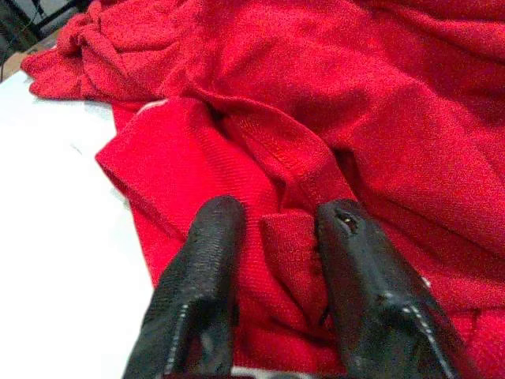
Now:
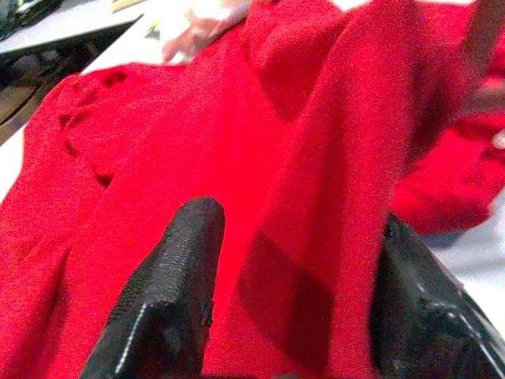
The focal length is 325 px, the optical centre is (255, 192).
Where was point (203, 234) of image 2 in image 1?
on the gripper
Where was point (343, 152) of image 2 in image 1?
moved
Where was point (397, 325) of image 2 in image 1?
on the gripper
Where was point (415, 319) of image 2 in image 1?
on the gripper
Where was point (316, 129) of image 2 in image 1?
moved
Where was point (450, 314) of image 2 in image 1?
on the gripper
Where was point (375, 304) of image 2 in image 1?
on the gripper
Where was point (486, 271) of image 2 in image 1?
out of view
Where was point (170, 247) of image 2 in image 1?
on the gripper
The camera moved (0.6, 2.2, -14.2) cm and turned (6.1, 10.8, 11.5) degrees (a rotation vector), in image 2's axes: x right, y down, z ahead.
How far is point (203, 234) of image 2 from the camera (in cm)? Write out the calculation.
Match in image 1: it moves with the camera, so can't triangulate
Depth ≈ 7.6 cm
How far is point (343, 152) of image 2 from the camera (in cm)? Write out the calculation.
Match in image 1: it moved, so can't triangulate
Depth ≈ 7.5 cm
